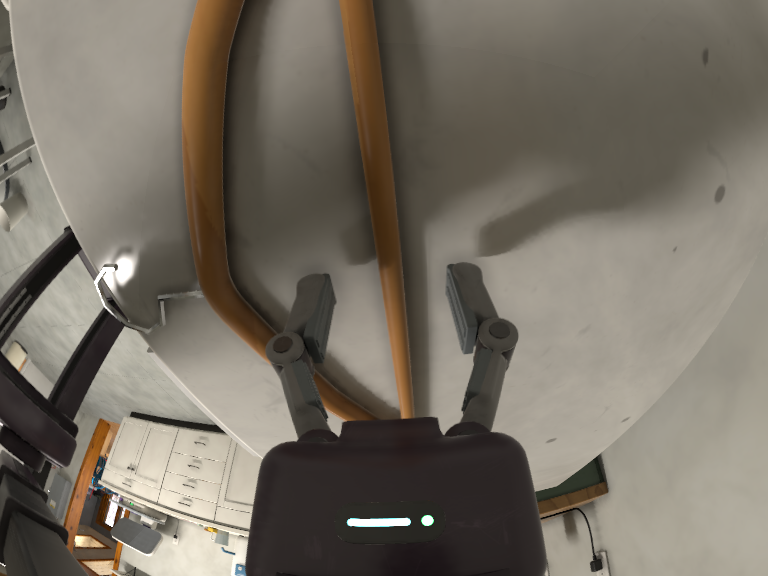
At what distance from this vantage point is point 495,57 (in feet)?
0.263

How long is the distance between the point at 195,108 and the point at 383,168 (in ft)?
0.218

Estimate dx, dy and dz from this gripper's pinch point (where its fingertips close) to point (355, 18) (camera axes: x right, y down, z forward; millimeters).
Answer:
(-10, -79, -56)

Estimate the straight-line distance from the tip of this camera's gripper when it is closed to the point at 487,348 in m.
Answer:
0.045

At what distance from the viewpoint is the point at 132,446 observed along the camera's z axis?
1.972 metres

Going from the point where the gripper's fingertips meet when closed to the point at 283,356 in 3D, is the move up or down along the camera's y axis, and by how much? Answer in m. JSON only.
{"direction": "down", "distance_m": 0.018}

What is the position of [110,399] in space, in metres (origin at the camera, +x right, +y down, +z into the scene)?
(-2.875, 1.172, 2.233)

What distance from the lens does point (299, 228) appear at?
124 mm

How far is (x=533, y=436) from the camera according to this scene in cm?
28.1

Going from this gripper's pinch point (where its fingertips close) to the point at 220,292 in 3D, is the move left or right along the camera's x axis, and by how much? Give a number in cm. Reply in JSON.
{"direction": "left", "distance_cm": 7.6}

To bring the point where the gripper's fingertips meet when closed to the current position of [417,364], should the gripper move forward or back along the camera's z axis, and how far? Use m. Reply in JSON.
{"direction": "forward", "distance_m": 0.065}

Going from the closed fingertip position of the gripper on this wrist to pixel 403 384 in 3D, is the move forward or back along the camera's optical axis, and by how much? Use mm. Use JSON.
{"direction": "forward", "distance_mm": 56}

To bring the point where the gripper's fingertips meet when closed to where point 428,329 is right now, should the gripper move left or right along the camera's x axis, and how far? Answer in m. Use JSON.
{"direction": "right", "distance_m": 0.022}

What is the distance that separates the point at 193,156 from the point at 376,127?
0.063 m

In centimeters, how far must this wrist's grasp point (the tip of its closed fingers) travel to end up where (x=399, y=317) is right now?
2.3

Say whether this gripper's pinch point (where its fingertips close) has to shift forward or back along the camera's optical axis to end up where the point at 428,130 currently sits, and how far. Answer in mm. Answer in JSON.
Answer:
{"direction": "back", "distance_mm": 21}

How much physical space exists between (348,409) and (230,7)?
8.62 inches

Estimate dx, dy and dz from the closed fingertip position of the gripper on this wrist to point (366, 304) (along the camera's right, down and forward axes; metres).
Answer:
(-0.011, 0.005, 0.032)

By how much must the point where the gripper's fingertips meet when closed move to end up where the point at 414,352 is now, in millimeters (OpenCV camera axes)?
(15, 34, 57)

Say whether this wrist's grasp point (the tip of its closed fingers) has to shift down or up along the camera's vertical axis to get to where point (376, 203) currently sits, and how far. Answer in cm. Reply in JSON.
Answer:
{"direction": "up", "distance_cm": 3.2}
